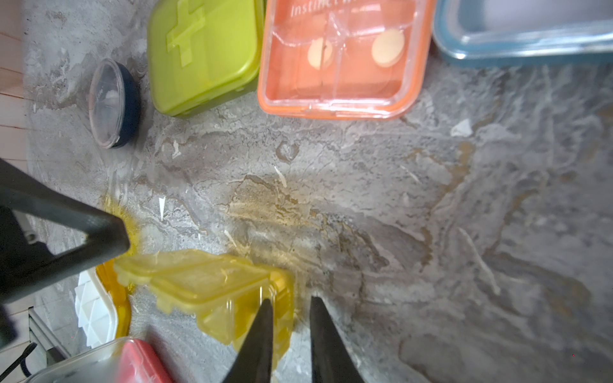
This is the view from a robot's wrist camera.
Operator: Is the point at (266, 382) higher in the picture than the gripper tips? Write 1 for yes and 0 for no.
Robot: 0.
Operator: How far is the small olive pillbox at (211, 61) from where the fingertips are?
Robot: 127 mm.
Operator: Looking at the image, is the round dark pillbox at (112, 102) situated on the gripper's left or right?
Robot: Left.
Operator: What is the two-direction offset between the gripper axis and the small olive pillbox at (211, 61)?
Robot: 47 mm left and 94 mm up.
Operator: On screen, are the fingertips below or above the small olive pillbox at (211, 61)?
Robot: Below.
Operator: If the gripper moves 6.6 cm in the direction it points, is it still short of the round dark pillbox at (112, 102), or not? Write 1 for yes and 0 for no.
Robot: 1
